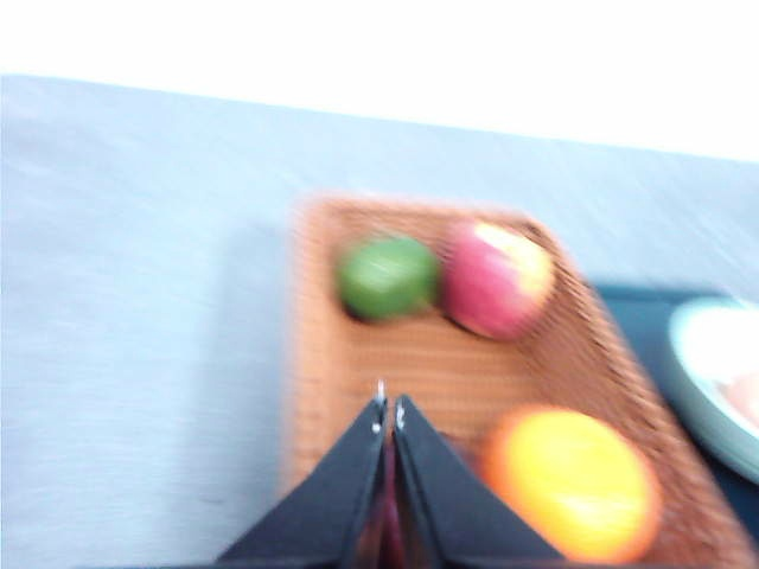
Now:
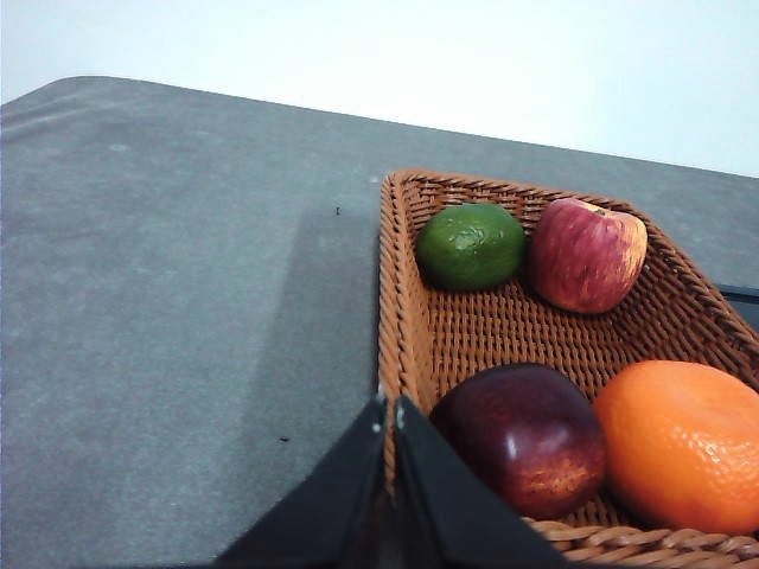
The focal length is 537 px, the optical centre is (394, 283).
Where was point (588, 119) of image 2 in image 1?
[520, 101]
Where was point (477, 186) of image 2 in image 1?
[397, 213]
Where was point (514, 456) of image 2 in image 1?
hidden
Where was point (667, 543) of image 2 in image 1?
out of view
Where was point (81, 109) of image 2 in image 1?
out of view
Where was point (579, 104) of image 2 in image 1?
[510, 88]
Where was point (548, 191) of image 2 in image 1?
[465, 213]
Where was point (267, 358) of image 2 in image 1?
[193, 414]
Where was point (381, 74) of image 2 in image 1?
[309, 62]
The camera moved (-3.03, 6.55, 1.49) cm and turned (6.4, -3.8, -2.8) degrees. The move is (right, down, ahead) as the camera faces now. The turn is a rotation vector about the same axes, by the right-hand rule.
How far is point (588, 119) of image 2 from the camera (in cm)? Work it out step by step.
In image 1: (520, 101)
Lens distortion: small
Without the rotation = (520, 101) rotated by (-6.4, 3.8, 2.8) degrees = (561, 170)
Disparity in y = 170 − 119 = 51 px
Pixels from centre = 170 − 283 = -113 px
Depth = (focal length × move down − pixels from centre × move ahead) ÷ disparity = (537 × 6.55 − (-113) × 1.49) ÷ 51 = (3517.35 − (-168.37)) ÷ 51 = 3685.72 ÷ 51 = 72.3 cm
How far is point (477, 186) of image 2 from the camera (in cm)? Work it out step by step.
In image 1: (397, 213)
Lens distortion: small
Without the rotation = (397, 213) rotated by (-6.4, 3.8, 2.8) degrees = (434, 274)
Disparity in y = 274 − 186 = 88 px
Pixels from centre = 274 − 283 = -9 px
Depth = (focal length × move down − pixels from centre × move ahead) ÷ disparity = (537 × 6.55 − (-9) × 1.49) ÷ 88 = (3517.35 − (-13.41)) ÷ 88 = 3530.76 ÷ 88 = 40.1 cm
